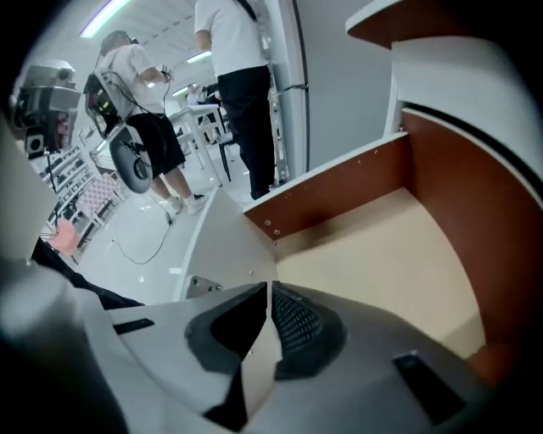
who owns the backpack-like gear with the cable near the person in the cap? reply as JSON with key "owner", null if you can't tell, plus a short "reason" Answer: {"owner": null, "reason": "can't tell ownership from the photo"}
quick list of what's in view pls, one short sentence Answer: Gripper fingers, an open white and reddish-brown compartment with a beige base, two people in white tops, a white table, shelving, cables and ceiling lights.
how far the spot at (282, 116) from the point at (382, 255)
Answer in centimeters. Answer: 77.2 centimeters
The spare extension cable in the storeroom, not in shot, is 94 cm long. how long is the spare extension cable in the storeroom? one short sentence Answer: The spare extension cable is 94 cm long.
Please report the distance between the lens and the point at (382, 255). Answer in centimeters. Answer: 13.7 centimeters
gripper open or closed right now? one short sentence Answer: The gripper looks closed or very nearly so, with the dark fingertips almost touching.
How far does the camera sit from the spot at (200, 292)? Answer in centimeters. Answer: 9.2 centimeters
